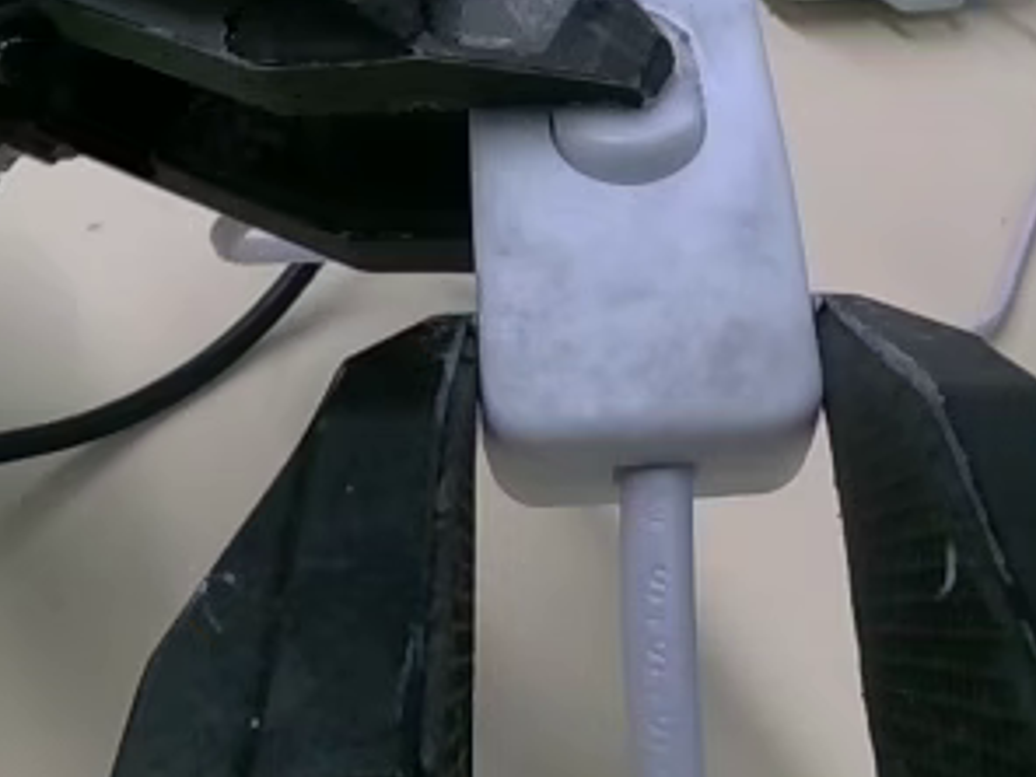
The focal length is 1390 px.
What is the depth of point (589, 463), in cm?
9.6
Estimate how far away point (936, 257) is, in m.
0.31
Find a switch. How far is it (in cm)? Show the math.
Location: (642, 267)
Endpoints: (474, 198), (792, 182)
Span in pixels = sqrt((792 - 474)**2 + (198 - 182)**2) = 318 px
Real span ~ 2.3 cm
Depth = focal length * real span / span in pixels = 1390 * 2.3 / 318 = 10.1 cm
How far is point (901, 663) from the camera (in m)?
0.08
